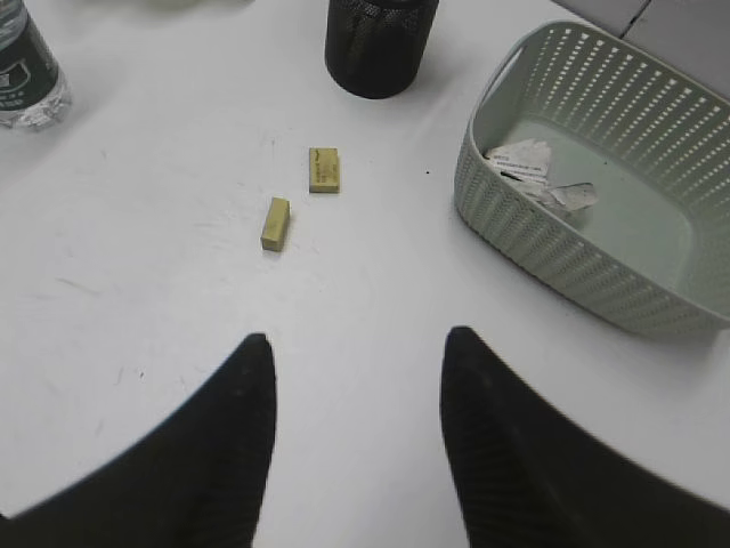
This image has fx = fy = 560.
In the camera view, which way is the basket seen at (630,128) from the yellow eraser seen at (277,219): left or right? Format: JSON
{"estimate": "right"}
Down or up in the picture: which way must the basket seen at (630,128) go to end up at the yellow eraser? Format: JSON
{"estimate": "down"}
